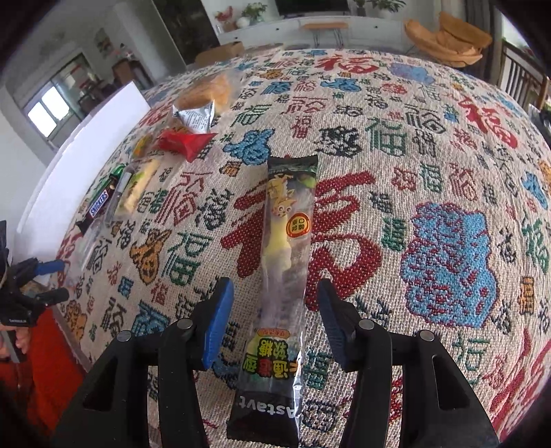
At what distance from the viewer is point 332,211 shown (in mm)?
156

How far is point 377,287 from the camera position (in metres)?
0.121

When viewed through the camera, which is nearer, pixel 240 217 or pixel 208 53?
pixel 240 217

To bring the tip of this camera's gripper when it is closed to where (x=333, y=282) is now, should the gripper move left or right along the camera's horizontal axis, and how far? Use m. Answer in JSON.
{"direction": "right", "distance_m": 0.038}

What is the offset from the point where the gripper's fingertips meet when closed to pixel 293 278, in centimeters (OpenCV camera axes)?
(1.2, -0.5, 0.1)

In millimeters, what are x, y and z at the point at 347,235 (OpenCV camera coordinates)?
(52, 5, 144)

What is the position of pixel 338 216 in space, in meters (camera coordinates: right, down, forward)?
(0.048, -0.008, 0.152)

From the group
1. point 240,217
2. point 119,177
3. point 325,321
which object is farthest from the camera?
point 119,177

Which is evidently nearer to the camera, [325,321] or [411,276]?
[325,321]

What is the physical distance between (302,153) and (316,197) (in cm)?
5.6

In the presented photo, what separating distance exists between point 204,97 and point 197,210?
0.173m

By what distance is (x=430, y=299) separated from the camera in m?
0.105

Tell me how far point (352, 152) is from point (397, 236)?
91mm

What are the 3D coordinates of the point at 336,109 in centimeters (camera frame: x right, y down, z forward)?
(7.6, -14.2, 21.7)

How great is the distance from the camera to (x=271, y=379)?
0.092m

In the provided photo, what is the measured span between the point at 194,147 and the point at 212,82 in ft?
0.403

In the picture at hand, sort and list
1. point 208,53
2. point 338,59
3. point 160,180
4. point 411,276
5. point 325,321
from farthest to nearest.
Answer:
point 208,53 → point 338,59 → point 160,180 → point 411,276 → point 325,321

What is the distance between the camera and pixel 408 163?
159 mm

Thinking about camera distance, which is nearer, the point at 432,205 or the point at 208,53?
the point at 432,205

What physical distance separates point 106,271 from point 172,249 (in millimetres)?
109

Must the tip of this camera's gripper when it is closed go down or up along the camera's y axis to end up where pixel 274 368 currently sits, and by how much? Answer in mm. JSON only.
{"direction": "down", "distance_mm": 37}

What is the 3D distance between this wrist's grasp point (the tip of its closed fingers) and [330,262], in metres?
0.041

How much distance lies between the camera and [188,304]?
14.9 centimetres

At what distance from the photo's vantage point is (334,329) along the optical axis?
0.079m

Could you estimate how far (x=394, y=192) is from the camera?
14.9cm

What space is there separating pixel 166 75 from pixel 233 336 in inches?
182.78

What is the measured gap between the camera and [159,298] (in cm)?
15.5
